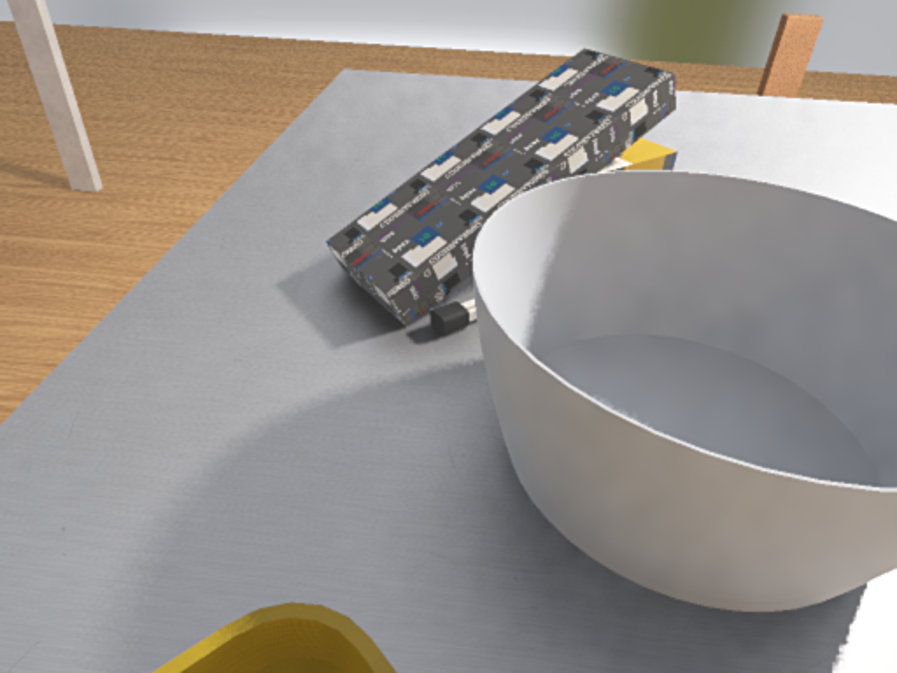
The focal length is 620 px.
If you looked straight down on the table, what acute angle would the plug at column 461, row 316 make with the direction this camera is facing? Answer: 53 degrees.
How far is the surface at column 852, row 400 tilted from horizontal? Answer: 72 degrees.
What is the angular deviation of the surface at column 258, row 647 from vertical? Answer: 0 degrees.
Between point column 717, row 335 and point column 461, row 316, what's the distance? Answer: 159mm.
